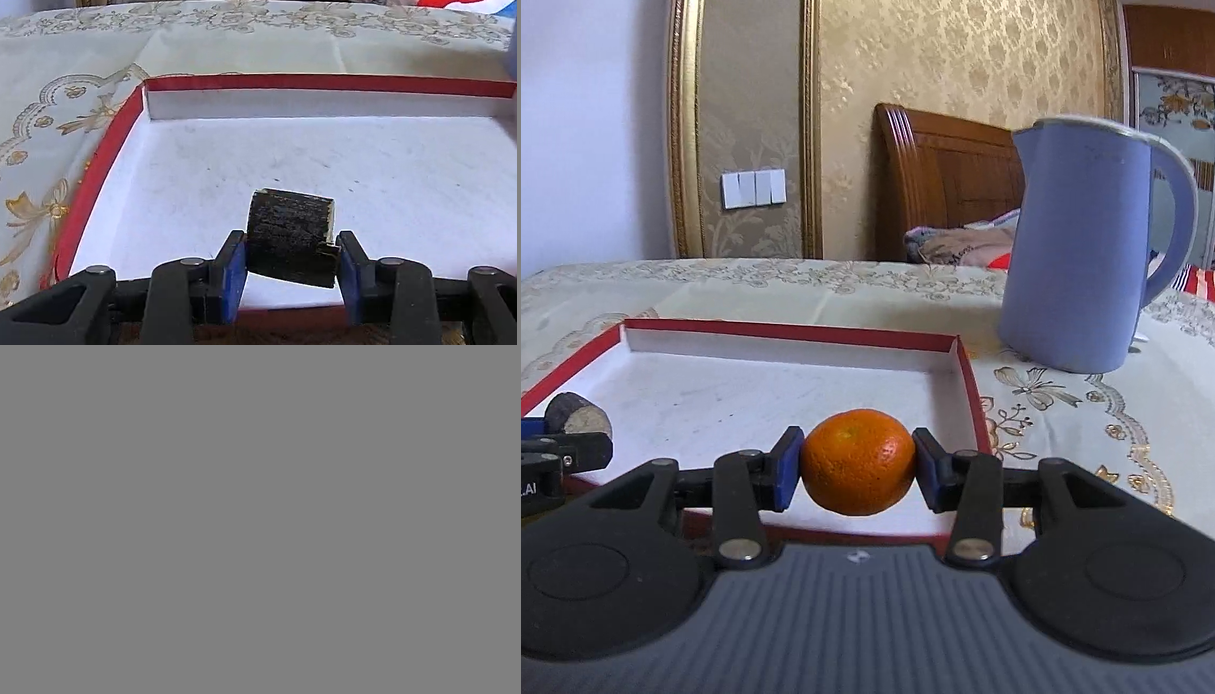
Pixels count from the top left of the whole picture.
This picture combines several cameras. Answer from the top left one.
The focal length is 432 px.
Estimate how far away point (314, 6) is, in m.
0.590
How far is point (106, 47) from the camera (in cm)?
44.6
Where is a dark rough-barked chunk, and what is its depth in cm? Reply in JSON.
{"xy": [290, 239], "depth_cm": 14.1}
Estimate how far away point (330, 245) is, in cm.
13.9
